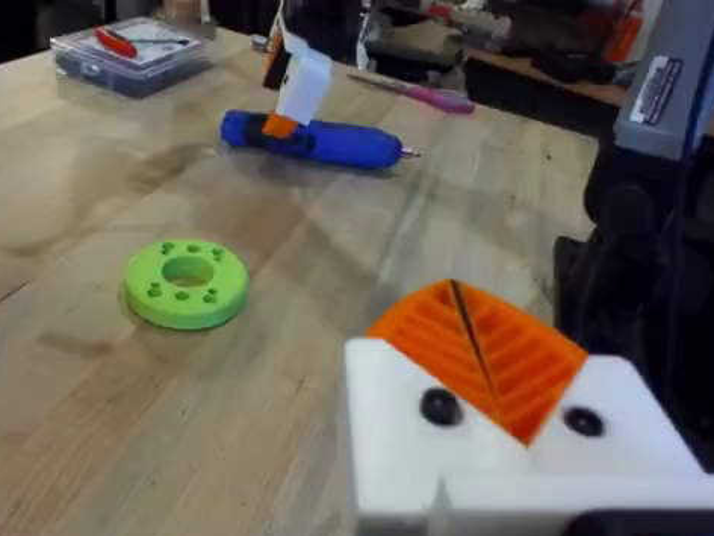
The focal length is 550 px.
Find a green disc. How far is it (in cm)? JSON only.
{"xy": [186, 279], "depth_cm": 42.5}
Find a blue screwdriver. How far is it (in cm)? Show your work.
Pixel: (357, 146)
Endpoints: (221, 127), (417, 155)
Size in pixels = sqrt((417 - 221)**2 + (155 - 127)**2) = 198 px
Actual size ~ 24.1 cm
Distance = focal length * actual size / size in pixels = 550 * 24.1 / 198 = 66.9 cm
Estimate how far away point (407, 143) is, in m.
0.730
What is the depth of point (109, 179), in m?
0.525
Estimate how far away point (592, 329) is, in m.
0.452
